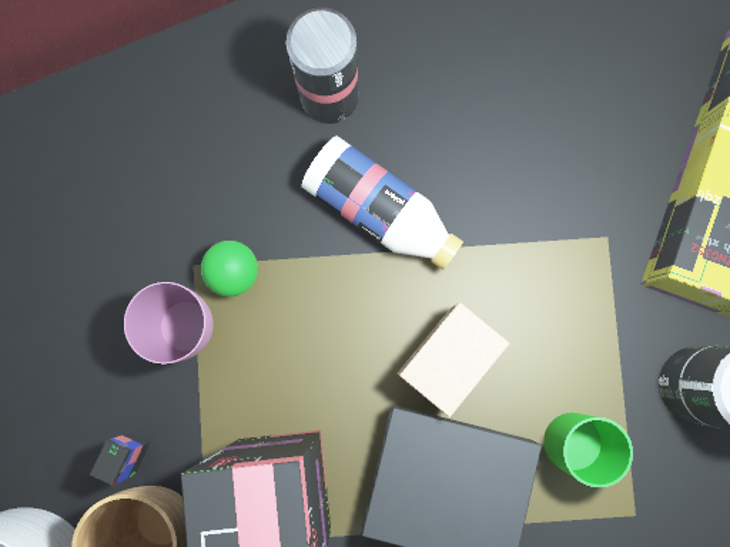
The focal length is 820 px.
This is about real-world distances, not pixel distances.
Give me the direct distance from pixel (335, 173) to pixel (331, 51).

Approx. 109 mm.

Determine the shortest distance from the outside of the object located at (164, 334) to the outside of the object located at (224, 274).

Approx. 11 mm.

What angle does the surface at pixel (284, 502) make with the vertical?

Approx. 90 degrees.

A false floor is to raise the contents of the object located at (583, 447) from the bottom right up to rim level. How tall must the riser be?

Approx. 76 mm.

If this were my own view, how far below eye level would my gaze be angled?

Approx. 84 degrees.

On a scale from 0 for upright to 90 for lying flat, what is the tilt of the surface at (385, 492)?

Approx. 90 degrees.

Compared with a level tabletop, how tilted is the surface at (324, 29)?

Approx. 0 degrees.

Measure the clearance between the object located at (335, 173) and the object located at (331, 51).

Approx. 20 mm.

